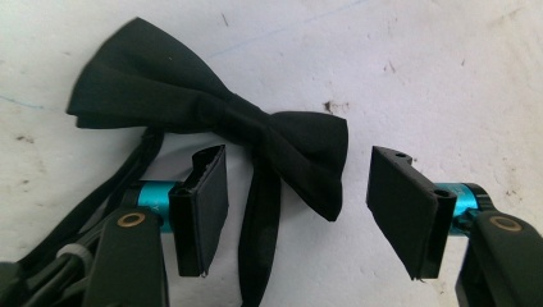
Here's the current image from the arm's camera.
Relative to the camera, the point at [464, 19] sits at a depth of 5.9 inches.
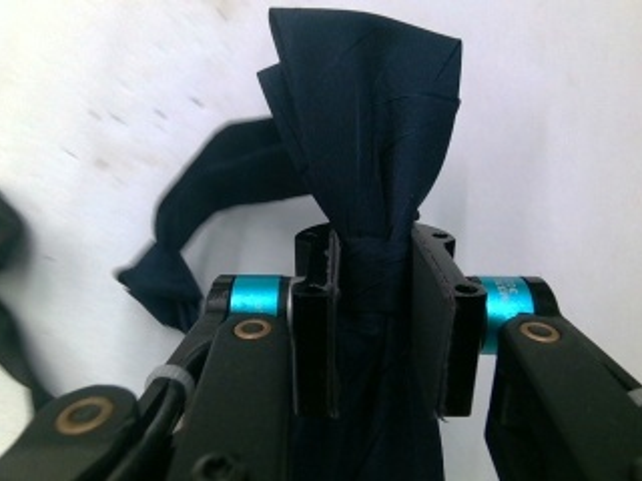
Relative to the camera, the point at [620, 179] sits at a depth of 5.6 inches.
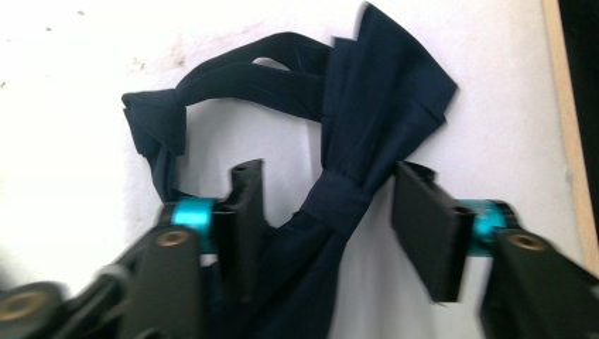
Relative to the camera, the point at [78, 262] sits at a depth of 4.5 inches.
